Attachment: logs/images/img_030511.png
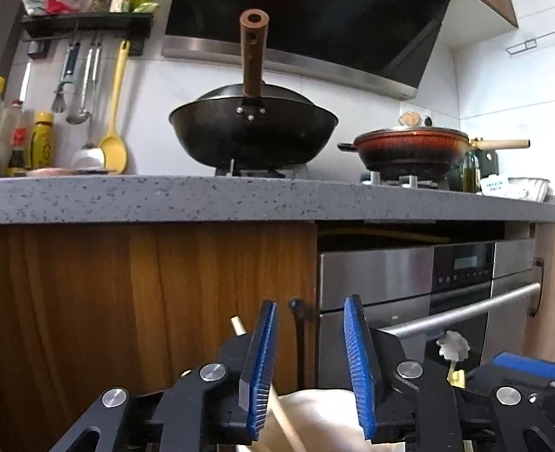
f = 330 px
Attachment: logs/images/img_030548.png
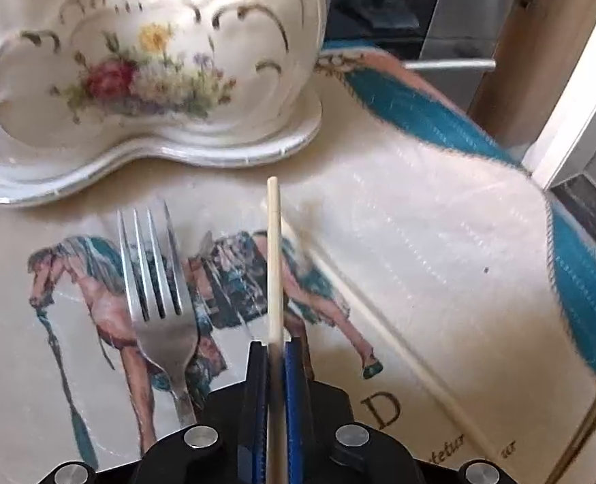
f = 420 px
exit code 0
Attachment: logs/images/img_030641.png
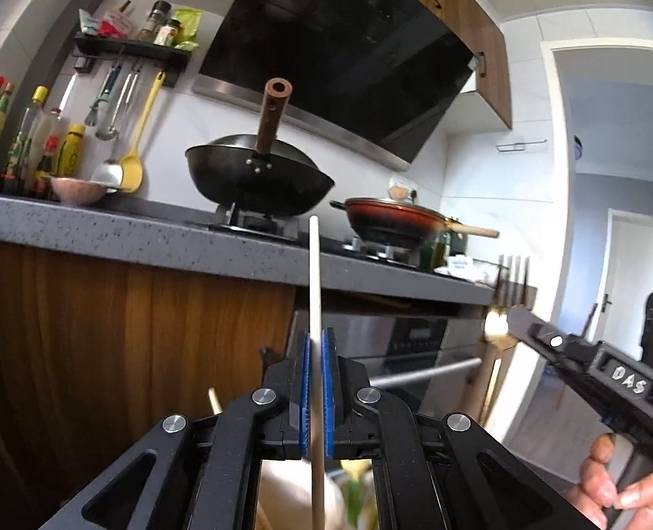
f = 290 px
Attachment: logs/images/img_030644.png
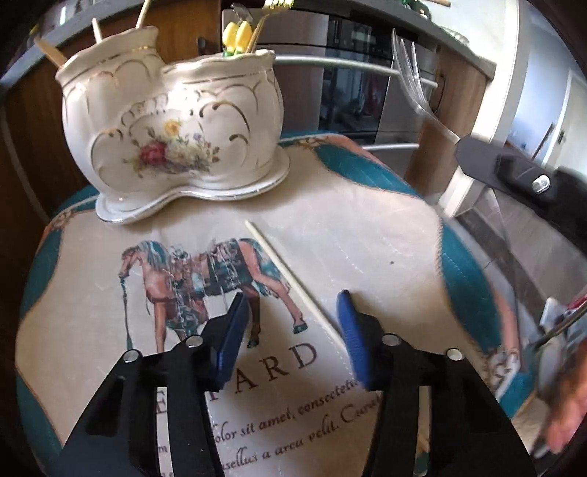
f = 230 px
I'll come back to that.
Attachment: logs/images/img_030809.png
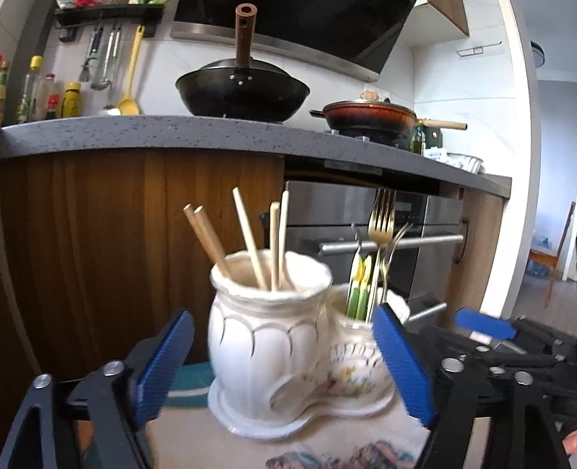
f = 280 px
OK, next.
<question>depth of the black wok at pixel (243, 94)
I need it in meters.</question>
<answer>0.564m from the camera.</answer>
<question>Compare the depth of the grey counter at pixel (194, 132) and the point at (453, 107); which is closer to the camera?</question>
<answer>The nearer one is the grey counter at pixel (194, 132).</answer>
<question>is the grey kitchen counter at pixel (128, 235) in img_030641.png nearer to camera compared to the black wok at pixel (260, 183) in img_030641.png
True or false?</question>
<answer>True</answer>
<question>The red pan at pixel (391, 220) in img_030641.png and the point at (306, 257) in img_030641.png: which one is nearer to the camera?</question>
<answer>The point at (306, 257) in img_030641.png is the nearer one.</answer>
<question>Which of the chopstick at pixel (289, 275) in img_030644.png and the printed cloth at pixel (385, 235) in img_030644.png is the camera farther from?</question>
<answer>It's the printed cloth.</answer>
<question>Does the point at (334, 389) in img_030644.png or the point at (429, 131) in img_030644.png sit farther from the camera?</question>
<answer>The point at (429, 131) in img_030644.png, by depth.</answer>
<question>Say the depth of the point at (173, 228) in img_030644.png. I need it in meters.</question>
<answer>It's 0.162m away.</answer>
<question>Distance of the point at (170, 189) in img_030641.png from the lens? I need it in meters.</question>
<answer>Estimated at 0.758m.</answer>
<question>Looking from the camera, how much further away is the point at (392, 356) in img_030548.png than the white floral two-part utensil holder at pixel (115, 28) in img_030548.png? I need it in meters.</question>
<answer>I'd say 0.032m.</answer>
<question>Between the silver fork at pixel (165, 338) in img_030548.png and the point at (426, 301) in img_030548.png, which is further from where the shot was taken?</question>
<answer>the point at (426, 301) in img_030548.png</answer>
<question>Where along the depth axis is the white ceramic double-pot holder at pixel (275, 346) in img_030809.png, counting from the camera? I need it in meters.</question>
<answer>I'd say 0.165m.</answer>
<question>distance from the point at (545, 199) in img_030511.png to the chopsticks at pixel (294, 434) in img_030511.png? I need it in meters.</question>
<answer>Best guess: 1.194m.</answer>
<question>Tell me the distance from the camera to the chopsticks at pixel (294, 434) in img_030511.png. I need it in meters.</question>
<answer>It's 0.144m away.</answer>
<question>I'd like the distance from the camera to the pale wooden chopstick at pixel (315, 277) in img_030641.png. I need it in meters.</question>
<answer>About 0.153m from the camera.</answer>
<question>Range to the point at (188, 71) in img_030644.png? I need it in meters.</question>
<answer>It's about 0.090m away.</answer>
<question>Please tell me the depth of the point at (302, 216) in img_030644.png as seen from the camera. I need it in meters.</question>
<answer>Somewhere near 0.175m.</answer>
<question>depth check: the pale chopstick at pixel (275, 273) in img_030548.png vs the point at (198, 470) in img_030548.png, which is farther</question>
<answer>The pale chopstick at pixel (275, 273) in img_030548.png, by depth.</answer>
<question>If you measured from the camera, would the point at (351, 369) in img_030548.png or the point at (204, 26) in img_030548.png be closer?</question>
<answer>It's the point at (204, 26) in img_030548.png.</answer>
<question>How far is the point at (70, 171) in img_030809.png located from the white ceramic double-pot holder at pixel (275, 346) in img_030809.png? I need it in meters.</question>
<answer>Best guess: 0.357m.</answer>
